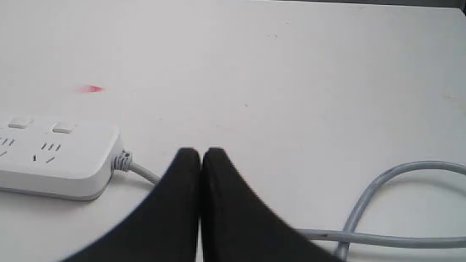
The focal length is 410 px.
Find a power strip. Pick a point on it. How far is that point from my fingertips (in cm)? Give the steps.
Where the fingertips would meet: at (201, 199), depth ≈ 12.0 cm
Power strip: at (15, 153), depth ≈ 34.3 cm
Forward = object depth - fingertip depth = 34.3 - 12.0 = 22.3 cm
Right of the fingertips ≈ -14.9 cm
Down from the fingertips ≈ 2.4 cm
Straight-line distance = √(forward² + right² + down²) = √(22.3² + (-14.9)² + 2.4²) = 26.9 cm
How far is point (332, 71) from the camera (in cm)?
50.0
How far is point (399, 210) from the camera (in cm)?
33.1
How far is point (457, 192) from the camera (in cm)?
34.5
